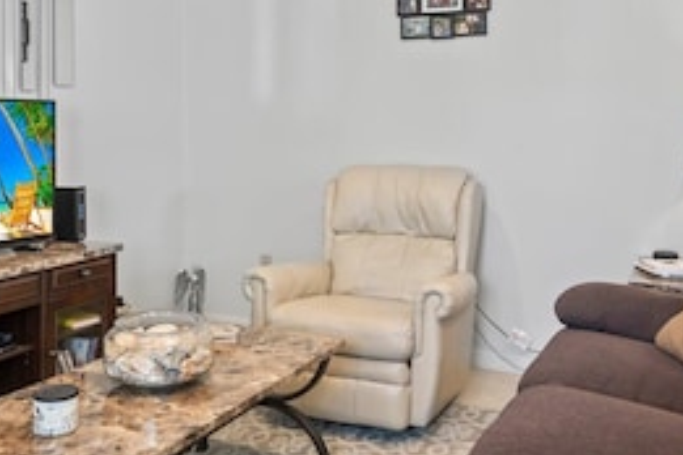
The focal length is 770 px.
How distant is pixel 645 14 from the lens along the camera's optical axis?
3.35 m

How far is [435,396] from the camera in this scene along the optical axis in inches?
119

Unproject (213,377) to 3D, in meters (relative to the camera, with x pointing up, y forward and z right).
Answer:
(-0.42, 2.28, -0.37)

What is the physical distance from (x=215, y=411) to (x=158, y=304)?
2.50m

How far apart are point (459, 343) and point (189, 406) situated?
151 centimetres

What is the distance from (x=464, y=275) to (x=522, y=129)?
0.82 m

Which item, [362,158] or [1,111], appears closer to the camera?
[1,111]

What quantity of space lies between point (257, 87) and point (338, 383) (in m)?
1.90

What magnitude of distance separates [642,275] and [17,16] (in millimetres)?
2890

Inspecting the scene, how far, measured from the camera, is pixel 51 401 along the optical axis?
6.13ft

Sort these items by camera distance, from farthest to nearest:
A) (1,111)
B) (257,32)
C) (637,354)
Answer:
(257,32) → (1,111) → (637,354)

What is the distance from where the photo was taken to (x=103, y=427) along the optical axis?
1.92 metres

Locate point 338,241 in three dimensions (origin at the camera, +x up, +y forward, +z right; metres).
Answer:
(-0.05, 3.68, -0.01)

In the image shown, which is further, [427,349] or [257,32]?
[257,32]

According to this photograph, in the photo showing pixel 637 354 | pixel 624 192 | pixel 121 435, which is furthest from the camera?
pixel 624 192

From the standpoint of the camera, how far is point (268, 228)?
4.36 meters

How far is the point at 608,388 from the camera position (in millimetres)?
2223

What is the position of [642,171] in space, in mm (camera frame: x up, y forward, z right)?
(263, 3446, 1337)

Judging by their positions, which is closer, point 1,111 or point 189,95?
point 1,111

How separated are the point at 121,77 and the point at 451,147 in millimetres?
1761

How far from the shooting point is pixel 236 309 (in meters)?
4.54

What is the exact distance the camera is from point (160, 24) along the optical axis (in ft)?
14.0

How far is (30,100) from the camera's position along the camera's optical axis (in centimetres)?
318
